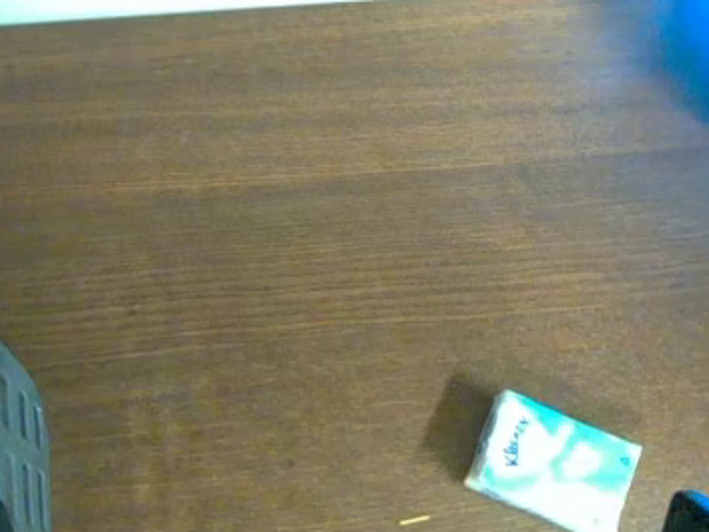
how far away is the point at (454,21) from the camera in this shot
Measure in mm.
488 mm
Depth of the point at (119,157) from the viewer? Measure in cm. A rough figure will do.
43 cm
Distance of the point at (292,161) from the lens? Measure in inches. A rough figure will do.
17 in
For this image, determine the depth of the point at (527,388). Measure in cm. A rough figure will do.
37 cm
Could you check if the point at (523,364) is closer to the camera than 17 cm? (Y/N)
N
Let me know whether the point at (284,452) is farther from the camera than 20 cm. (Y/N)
Y
